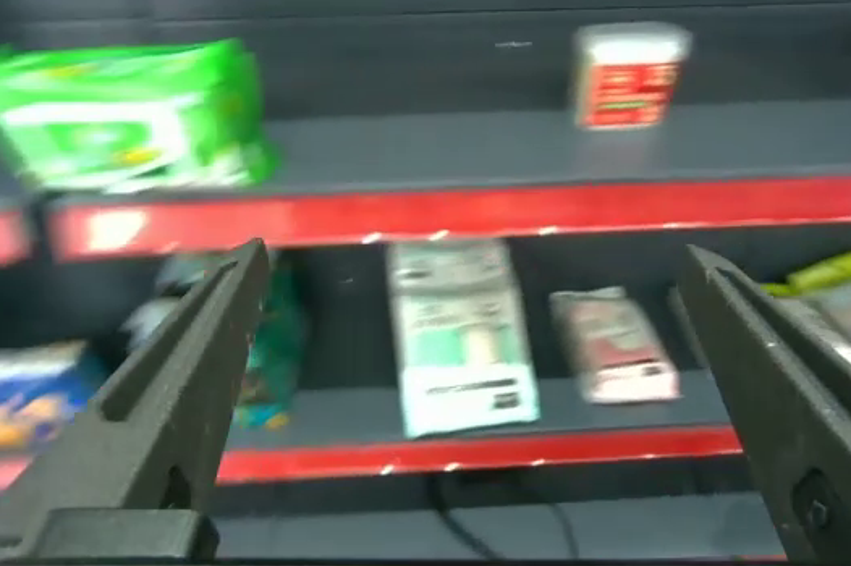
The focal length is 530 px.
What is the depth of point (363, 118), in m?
0.527
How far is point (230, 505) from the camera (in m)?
1.119
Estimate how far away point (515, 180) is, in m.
0.427
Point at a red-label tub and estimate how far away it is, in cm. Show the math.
Location: (628, 75)
Edges: (633, 23), (633, 128)
Size in pixels = 128 − 23 = 105 px
True size ≈ 8.9 cm
Distance from the camera = focal length × true size / size in pixels = 530 × 8.9 / 105 = 44.9 cm
